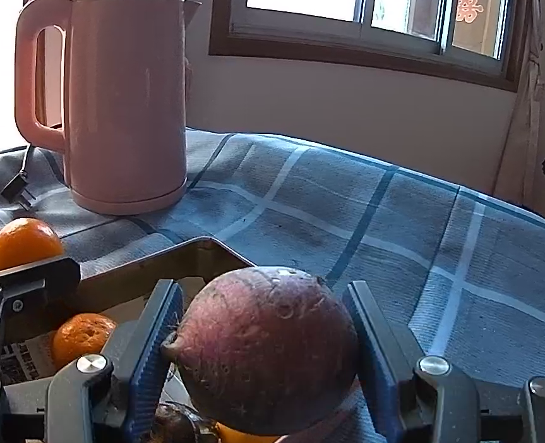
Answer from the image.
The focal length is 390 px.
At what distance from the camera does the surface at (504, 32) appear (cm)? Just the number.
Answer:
171.0
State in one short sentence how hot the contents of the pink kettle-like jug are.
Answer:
I can't tell the temperature of its contents from a photo.
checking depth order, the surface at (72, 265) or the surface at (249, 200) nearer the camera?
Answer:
surface at (72, 265)
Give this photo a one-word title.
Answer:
Grasp
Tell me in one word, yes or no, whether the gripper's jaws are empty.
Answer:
No
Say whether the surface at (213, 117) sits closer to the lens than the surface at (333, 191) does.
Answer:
No
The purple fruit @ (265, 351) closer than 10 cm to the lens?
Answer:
Yes
